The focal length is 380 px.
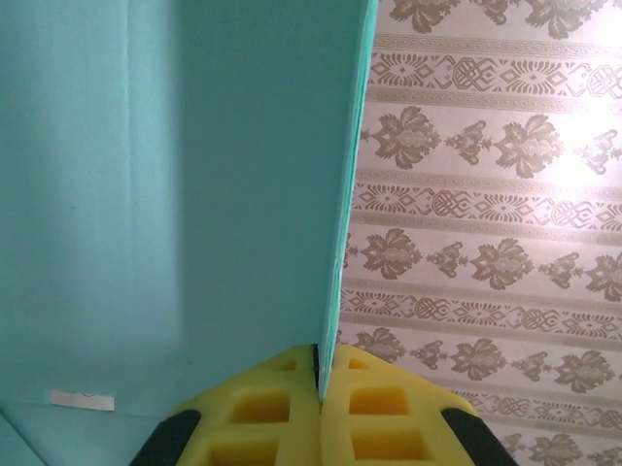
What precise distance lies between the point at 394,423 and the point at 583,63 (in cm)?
46.4

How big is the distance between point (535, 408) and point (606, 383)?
0.313 ft

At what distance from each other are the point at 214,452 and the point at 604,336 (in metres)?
0.579

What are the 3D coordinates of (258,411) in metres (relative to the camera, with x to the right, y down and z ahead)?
(-0.010, 0.034, 0.071)

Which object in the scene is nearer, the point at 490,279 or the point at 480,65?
the point at 480,65

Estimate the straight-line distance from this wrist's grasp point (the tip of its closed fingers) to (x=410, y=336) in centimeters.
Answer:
44.7

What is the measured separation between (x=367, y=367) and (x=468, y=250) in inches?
16.49

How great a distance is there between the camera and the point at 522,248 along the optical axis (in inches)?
17.81

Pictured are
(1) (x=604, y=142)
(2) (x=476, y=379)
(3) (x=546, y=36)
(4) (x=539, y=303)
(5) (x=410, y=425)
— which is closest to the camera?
(5) (x=410, y=425)

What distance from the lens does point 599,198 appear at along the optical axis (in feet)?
1.392

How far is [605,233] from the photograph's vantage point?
43.6 cm

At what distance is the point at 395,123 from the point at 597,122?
0.698ft

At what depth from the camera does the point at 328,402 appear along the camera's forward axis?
68 millimetres

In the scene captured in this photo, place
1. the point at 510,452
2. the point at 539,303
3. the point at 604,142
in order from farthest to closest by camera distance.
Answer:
the point at 510,452 > the point at 539,303 > the point at 604,142

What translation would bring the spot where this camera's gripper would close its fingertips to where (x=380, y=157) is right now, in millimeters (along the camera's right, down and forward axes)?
(75, -122, 342)

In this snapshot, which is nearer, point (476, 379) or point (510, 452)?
point (476, 379)

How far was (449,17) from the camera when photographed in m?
0.383

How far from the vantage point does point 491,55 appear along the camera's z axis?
390 mm

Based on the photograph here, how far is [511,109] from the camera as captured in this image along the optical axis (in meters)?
0.404

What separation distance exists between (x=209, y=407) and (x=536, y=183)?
459 millimetres

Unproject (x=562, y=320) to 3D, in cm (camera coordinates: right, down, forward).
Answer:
(31.5, 11.2, 47.7)

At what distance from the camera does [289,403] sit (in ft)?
0.227

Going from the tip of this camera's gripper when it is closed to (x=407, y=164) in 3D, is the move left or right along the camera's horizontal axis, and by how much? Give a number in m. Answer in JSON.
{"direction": "right", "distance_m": 0.106}

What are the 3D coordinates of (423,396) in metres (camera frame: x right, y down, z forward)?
(0.020, 0.030, 0.069)

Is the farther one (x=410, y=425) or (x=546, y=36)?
(x=546, y=36)

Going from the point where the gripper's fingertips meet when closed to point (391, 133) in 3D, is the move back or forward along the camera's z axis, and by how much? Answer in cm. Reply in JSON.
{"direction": "forward", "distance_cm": 33.3}

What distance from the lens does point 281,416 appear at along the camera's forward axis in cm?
7.1
